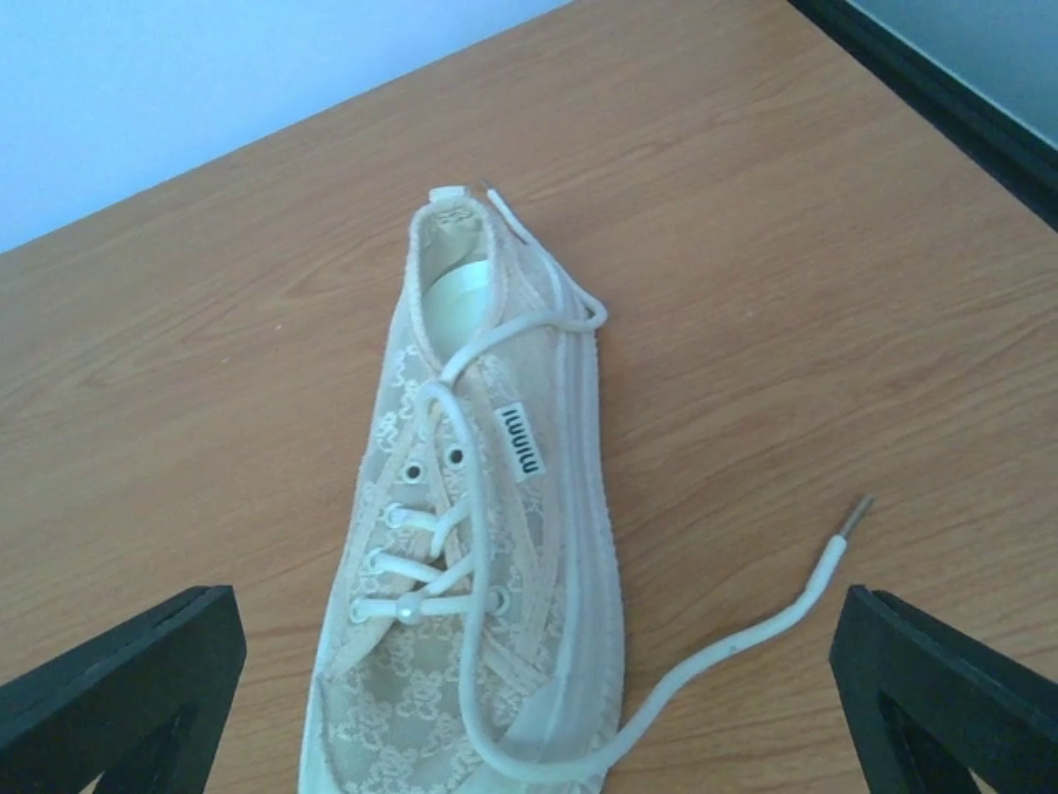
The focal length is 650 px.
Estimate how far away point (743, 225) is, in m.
0.319
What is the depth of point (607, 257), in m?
0.332
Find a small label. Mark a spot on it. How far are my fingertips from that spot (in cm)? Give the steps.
Where the fingertips would meet: at (536, 625), depth ≈ 9.5 cm
Small label: at (523, 454), depth ≈ 21.0 cm
Ahead = object depth - fingertip depth = 21.0 - 9.5 = 11.5 cm
Right of the fingertips ≈ -0.3 cm
Down from the fingertips ≈ -1.5 cm
Straight-line distance = √(ahead² + right² + down²) = √(11.5² + (-0.3)² + (-1.5)²) = 11.6 cm
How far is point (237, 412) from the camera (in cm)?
34.6
